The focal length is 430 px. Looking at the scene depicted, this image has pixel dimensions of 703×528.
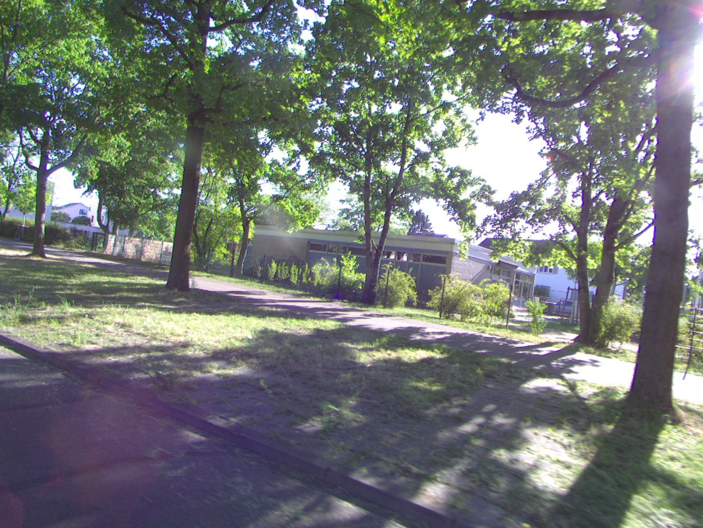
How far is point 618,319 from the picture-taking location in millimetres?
13068

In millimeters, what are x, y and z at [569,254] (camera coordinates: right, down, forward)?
(7494, -311, 14525)

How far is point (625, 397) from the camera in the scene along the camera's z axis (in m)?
5.91

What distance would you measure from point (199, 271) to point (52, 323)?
64.2 feet

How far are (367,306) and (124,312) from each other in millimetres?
9872

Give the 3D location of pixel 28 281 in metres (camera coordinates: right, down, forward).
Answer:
(-8.54, 0.47, 11.99)

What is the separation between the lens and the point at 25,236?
40906 mm

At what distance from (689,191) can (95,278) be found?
16899 mm

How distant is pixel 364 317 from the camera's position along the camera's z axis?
13.6 m

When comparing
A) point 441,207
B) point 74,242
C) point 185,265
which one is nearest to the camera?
point 185,265

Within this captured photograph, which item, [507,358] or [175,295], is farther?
[175,295]

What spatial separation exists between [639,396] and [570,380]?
2.10 m

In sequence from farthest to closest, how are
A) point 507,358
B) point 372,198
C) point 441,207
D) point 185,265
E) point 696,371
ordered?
point 372,198 > point 441,207 > point 185,265 > point 696,371 > point 507,358

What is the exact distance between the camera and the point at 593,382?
7703 mm

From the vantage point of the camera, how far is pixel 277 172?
24308mm

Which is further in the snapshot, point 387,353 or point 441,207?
point 441,207

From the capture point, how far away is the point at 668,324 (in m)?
5.44

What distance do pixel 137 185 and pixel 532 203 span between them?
87.7ft

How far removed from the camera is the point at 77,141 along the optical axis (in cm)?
2330

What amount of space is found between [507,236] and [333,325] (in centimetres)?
854

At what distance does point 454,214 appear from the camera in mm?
18497

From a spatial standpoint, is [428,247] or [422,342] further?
[428,247]

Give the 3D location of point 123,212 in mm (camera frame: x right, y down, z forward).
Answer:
(-14934, -3267, 29533)
